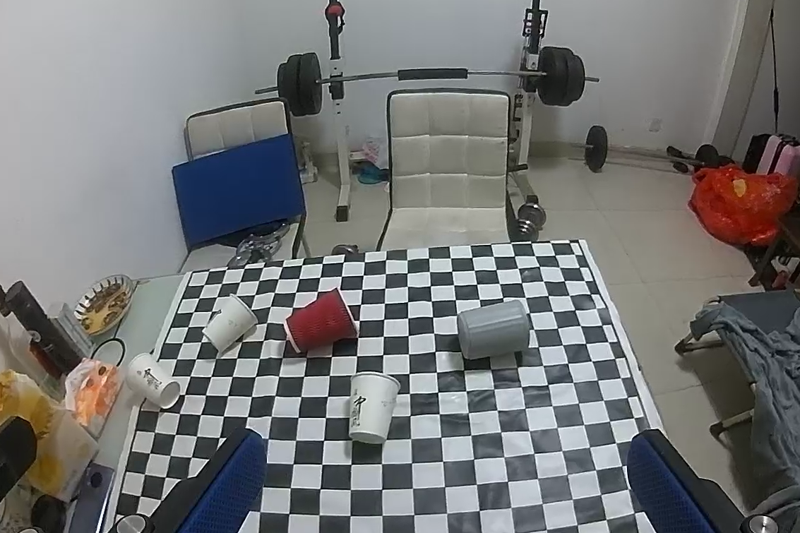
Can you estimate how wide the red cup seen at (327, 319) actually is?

7.6 centimetres

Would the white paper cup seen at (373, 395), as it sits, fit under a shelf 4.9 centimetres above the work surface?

no

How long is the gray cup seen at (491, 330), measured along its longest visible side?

11.5 centimetres

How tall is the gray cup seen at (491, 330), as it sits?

8.5 centimetres

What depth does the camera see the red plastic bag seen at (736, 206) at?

196.9 centimetres

